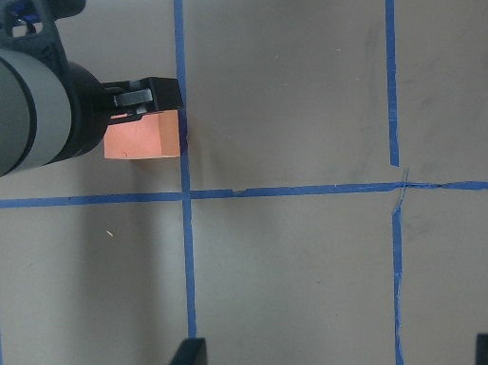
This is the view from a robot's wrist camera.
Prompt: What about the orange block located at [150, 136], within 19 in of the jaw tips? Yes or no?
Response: Yes.

